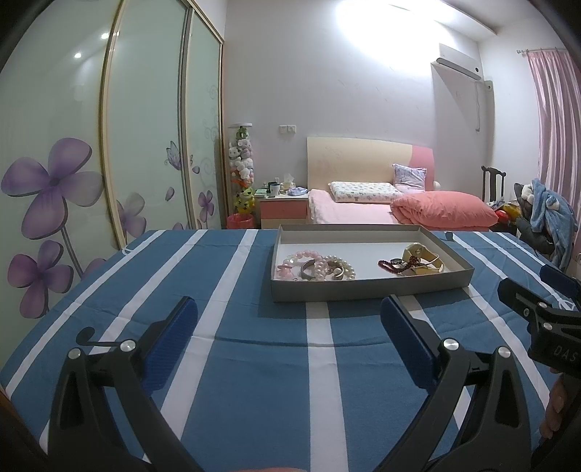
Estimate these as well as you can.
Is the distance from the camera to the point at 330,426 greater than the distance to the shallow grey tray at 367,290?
No
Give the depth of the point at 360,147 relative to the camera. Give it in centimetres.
Around 210.0 cm
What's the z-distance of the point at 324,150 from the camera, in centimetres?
Around 213.0 cm
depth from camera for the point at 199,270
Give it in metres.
Around 0.360 m
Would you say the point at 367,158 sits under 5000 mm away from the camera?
Yes
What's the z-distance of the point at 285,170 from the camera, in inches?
Around 89.2 in
